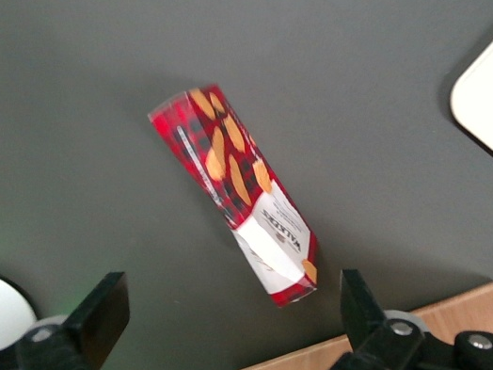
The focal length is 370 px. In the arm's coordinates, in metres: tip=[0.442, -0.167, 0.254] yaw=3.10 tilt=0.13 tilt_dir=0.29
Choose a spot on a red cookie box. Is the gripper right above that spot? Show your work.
Red cookie box: pixel (237, 200)
Going straight down, the gripper lands at: (273, 158)
Error right in the picture ≈ -0.023 m
Error up in the picture ≈ -0.016 m
Picture right, in the arm's axes = (cos(yaw), sin(yaw)) = (cos(3.10), sin(3.10)) = (-0.999, 0.042)
Picture up, in the arm's axes = (-sin(yaw), cos(yaw)) = (-0.042, -0.999)
Move = error right × picture right + error up × picture up = -0.023 × (-0.999, 0.042) + (-0.016) × (-0.042, -0.999) = (0.024, 0.015) m
Goal = tip + move = (0.442, -0.167) + (0.024, 0.015) = (0.466, -0.152) m
Length of the move = √(0.024² + 0.015²) = 0.028 m
Lined up (within 0.02 m)? 0.028 ≥ 0.02, so no
